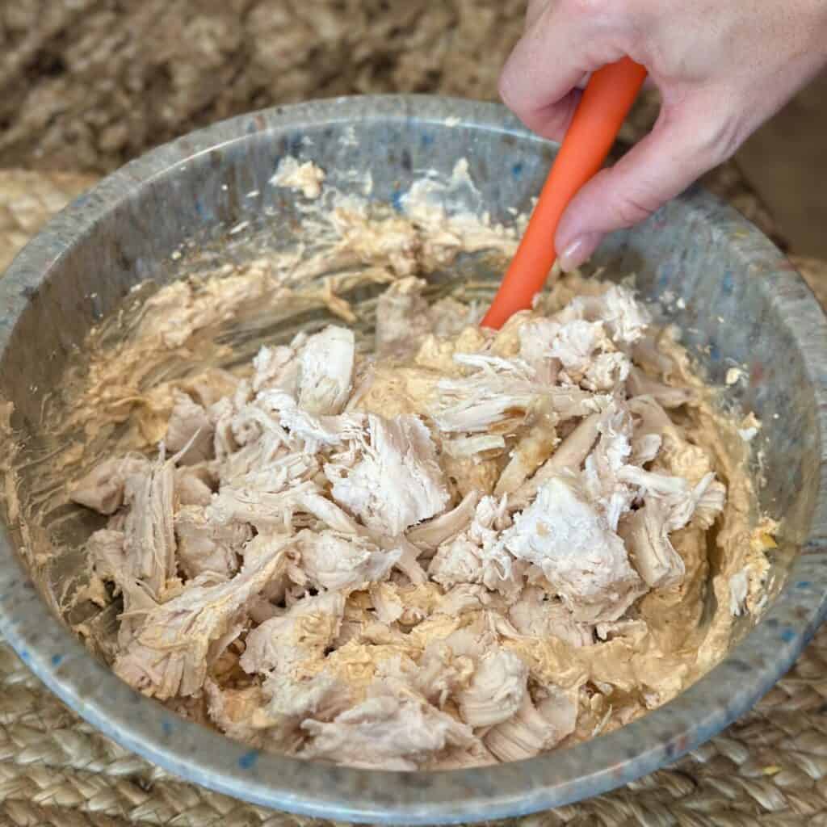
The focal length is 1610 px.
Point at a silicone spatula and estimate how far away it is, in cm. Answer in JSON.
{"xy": [566, 182], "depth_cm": 50.8}
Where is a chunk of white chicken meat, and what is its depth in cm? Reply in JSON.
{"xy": [194, 630], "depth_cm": 45.5}
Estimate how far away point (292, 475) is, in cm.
48.8
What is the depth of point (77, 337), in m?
0.508
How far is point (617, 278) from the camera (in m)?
0.552
